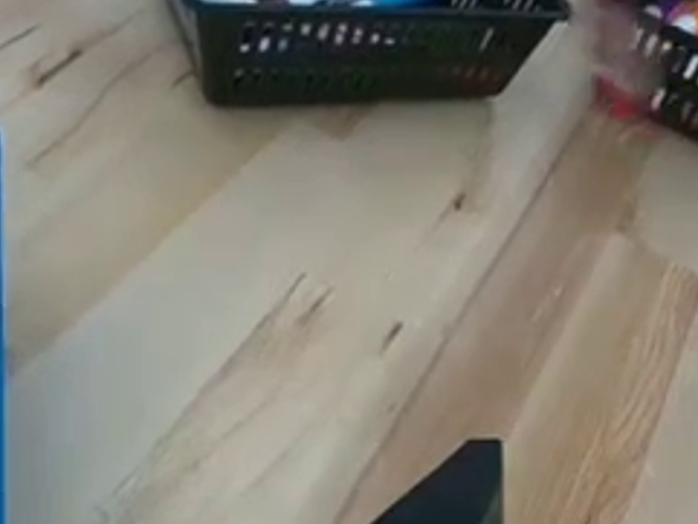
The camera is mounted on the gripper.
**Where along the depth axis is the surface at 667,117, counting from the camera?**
I'd say 16.7 inches.

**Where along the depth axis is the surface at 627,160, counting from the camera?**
I'd say 16.1 inches.

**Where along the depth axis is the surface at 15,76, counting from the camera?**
I'd say 14.6 inches.

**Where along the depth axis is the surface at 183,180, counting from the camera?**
I'd say 13.7 inches.

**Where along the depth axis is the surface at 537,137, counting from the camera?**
I'd say 16.0 inches.

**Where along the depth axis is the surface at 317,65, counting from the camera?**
I'd say 14.6 inches.

